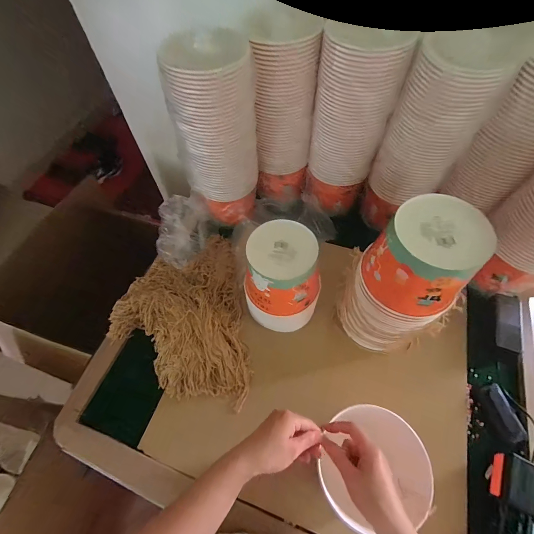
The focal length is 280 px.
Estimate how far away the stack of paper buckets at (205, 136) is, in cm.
63.8
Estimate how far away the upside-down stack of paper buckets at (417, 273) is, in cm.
51.1
